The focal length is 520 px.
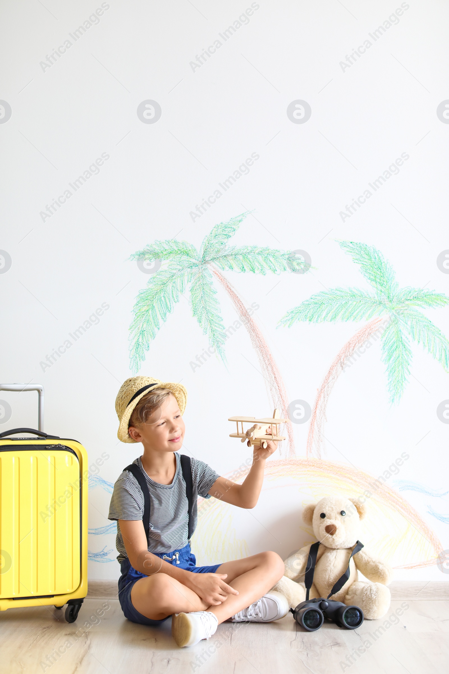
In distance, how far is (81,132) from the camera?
70.9 inches

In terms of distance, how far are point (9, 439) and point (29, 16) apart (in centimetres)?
145

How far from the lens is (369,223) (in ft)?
5.87

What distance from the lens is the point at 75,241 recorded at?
1.78 metres

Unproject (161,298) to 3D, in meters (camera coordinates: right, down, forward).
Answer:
(-0.21, -0.13, 1.76)

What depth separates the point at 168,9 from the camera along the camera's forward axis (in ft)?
5.93

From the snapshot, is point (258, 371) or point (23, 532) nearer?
point (23, 532)

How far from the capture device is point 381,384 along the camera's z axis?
1.75m

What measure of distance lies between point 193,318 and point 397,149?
909 millimetres

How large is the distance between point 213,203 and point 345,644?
1.35 meters

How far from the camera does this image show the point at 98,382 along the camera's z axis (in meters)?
1.74

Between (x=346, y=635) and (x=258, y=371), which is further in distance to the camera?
(x=258, y=371)

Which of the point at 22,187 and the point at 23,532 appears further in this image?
the point at 22,187

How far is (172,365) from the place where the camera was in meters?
1.75

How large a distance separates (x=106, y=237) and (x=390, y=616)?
4.82 feet

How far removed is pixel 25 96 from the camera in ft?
5.95

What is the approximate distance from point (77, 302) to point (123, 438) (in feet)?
1.79

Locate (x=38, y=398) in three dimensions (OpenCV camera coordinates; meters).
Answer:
(-0.61, 0.20, 1.72)

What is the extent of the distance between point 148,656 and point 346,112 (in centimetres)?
173

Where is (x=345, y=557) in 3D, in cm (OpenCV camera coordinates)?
(37, 67, 159)

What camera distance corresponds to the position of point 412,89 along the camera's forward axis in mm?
1801
